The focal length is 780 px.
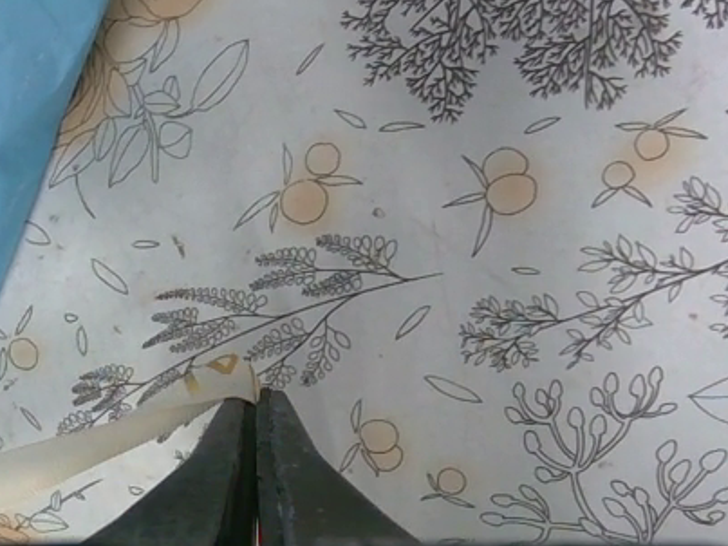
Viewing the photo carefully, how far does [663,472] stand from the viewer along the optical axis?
7.26 inches

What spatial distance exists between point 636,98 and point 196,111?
3.92 inches

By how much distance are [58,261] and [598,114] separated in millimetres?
136

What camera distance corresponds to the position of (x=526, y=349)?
18.6cm

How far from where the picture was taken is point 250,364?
19.5cm

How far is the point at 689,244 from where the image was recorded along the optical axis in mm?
178

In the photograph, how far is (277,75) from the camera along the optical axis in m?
0.186

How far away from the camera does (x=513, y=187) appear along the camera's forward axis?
18.2 centimetres

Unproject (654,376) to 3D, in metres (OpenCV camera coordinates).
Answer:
(0.064, 0.023, 0.182)

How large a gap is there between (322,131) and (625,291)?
3.05 inches

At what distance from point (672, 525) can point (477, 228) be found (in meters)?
0.081

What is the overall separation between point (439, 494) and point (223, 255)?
79 mm

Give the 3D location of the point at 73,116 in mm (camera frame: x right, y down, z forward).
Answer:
(-75, -40, 194)

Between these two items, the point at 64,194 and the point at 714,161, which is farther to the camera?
the point at 64,194

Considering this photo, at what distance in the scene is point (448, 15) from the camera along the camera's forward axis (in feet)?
0.590

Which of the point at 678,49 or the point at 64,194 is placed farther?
the point at 64,194

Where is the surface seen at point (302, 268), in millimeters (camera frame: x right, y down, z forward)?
(-15, -1, 191)

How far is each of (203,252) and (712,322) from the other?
117 mm

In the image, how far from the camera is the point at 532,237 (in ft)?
0.599

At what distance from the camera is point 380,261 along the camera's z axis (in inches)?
7.39
